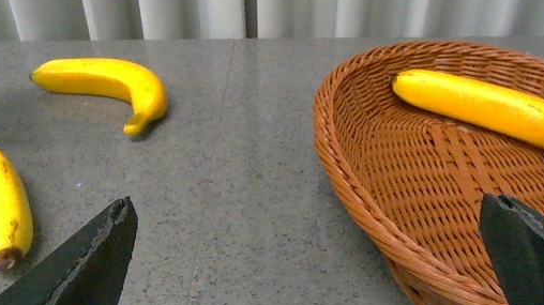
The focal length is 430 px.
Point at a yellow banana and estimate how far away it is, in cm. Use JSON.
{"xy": [520, 116], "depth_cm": 35.2}
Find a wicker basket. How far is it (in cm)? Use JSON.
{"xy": [411, 170], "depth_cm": 33.8}
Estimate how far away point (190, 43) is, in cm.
62.1
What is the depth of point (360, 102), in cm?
38.8
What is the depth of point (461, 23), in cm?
66.2
